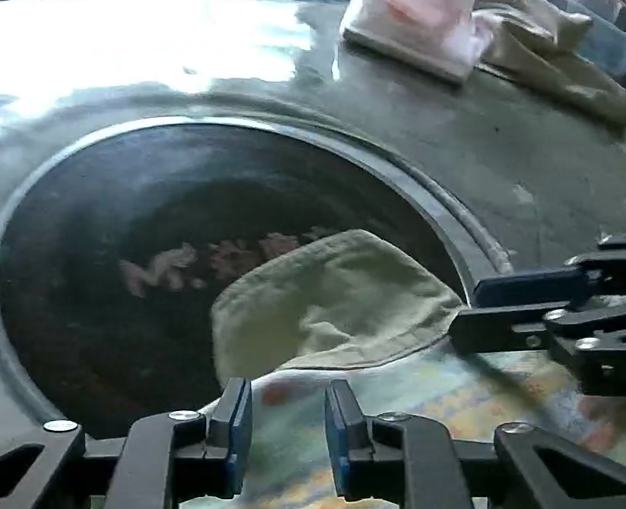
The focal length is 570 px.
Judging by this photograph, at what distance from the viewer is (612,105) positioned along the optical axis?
543 millimetres

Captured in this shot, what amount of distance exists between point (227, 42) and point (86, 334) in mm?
303

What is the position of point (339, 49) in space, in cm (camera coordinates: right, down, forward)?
(2.4, -18.1, 47.6)

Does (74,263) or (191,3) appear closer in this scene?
(74,263)

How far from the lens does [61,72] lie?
1.118 feet

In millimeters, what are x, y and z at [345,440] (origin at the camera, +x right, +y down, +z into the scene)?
(7, 38, 111)

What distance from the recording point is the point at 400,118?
407 millimetres

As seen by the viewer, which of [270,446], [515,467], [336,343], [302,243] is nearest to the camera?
[515,467]

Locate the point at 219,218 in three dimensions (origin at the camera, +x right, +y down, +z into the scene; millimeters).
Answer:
(-47, -18, 280)

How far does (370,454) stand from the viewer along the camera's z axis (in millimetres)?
103

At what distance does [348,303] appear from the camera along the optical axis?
0.241 metres

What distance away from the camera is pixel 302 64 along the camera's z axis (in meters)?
0.434

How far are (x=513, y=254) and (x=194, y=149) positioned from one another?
0.196 m

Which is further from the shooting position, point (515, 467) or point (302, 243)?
point (302, 243)

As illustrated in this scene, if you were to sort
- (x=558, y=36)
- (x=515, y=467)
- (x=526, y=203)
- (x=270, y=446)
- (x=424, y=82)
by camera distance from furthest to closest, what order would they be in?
(x=558, y=36)
(x=424, y=82)
(x=526, y=203)
(x=270, y=446)
(x=515, y=467)

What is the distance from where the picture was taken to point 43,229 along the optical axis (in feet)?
0.791

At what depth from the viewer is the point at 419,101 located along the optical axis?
43.8cm

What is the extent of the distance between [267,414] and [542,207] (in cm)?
27.2

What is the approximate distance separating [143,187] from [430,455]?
23.0 cm

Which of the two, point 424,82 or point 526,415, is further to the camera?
point 424,82

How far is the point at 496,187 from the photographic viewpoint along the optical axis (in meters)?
0.371

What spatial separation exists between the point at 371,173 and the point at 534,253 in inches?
4.41

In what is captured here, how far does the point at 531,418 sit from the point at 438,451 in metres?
0.139
